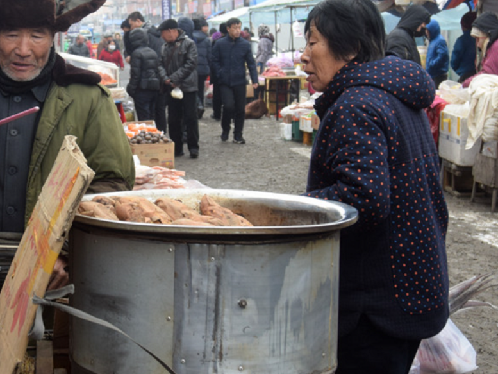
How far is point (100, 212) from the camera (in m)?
2.020
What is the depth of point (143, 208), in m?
2.088
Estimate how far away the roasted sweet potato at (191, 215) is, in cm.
217.0
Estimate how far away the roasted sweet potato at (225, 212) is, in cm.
222.5
